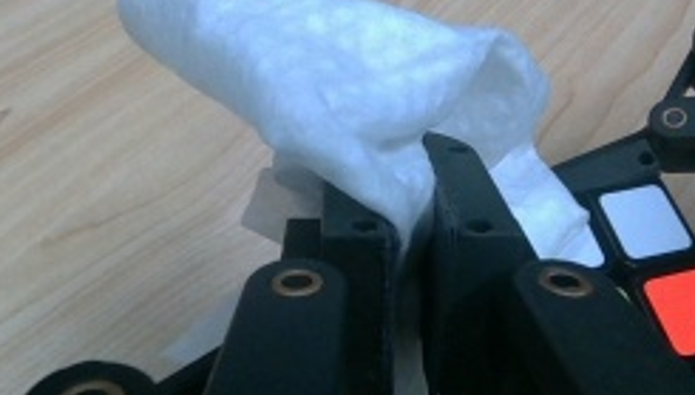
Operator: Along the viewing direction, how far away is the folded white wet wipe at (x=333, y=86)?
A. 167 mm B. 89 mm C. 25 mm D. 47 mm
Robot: B. 89 mm
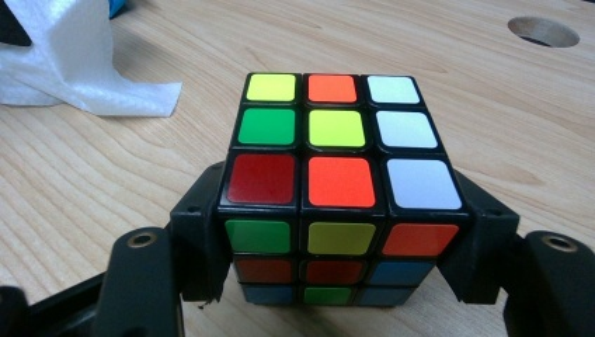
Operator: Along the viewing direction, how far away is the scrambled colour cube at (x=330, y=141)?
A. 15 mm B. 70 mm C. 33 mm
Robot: B. 70 mm
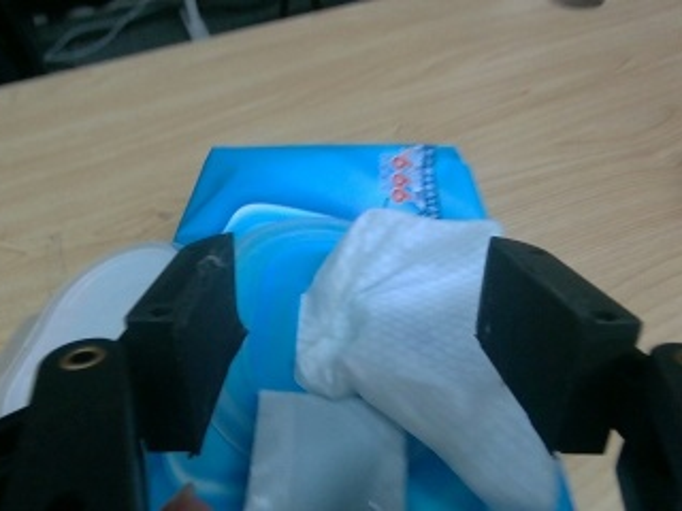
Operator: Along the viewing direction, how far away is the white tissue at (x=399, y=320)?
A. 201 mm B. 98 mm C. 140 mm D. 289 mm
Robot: C. 140 mm
